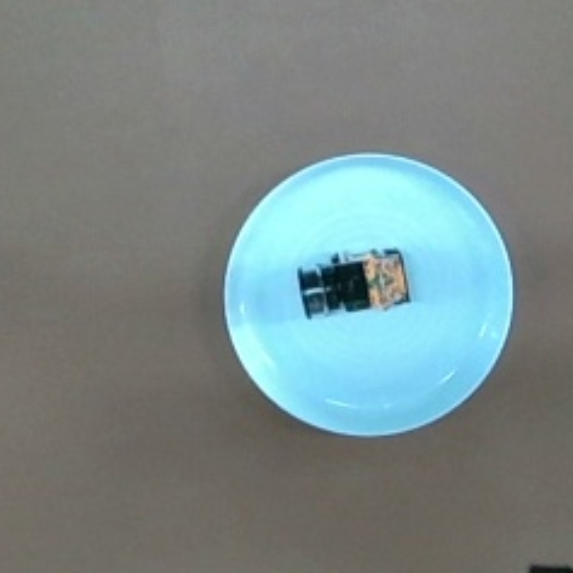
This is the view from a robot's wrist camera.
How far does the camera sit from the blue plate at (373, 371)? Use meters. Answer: 0.624
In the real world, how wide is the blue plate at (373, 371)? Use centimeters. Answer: 18.4
